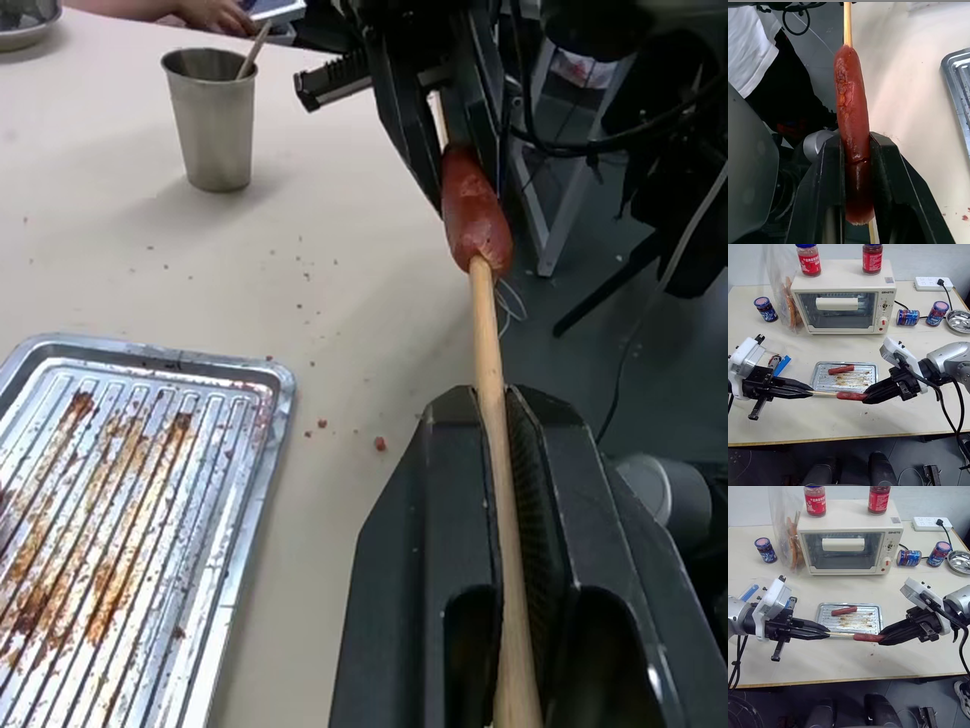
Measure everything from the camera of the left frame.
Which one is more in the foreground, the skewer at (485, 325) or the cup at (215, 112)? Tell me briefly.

The skewer.

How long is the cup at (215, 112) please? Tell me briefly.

9.9 centimetres end to end.

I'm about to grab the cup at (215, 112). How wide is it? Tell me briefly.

5.2 centimetres or so.

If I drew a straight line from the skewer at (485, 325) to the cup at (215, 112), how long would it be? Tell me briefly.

The distance is about 36.8 centimetres.

